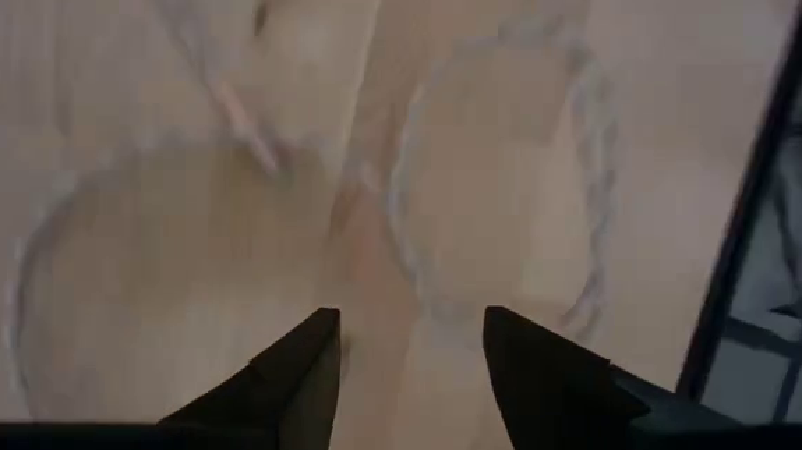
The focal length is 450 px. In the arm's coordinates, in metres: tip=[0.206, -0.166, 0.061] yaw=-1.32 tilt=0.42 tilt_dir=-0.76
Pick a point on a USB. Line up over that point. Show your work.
USB: pixel (596, 145)
Where the gripper would land: (325, 271)
Gap right in the picture ~ 0.131 m
Gap up in the picture ~ 0.053 m
Picture right, in the arm's axes = (cos(yaw), sin(yaw)) = (cos(-1.32), sin(-1.32)) = (0.248, -0.969)
Picture up, in the arm's axes = (-sin(yaw), cos(yaw)) = (0.969, 0.248)
Move = gap right * picture right + gap up * picture up = 0.131 * (0.248, -0.969) + 0.053 * (0.969, 0.248) = (0.084, -0.114) m
Target = tip + move = (0.206, -0.166) + (0.084, -0.114) = (0.290, -0.280) m
Length of the move = sqrt(0.084**2 + (-0.114)**2) = 0.142 m
Lined up to begin with (within 0.02 m)? 0.142 >= 0.02, so no
